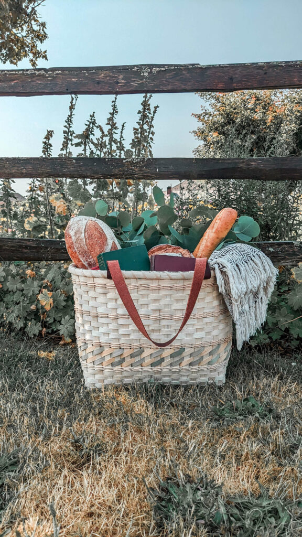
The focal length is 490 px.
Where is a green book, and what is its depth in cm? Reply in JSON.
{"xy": [126, 258], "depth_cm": 133.7}
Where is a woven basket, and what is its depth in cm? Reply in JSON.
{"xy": [160, 322], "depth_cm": 133.7}
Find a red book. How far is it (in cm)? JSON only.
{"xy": [175, 264], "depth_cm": 132.4}
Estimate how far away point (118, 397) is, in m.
1.33
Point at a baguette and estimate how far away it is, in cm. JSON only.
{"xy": [215, 232], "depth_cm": 138.8}
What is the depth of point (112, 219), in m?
1.57
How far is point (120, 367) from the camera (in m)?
1.37
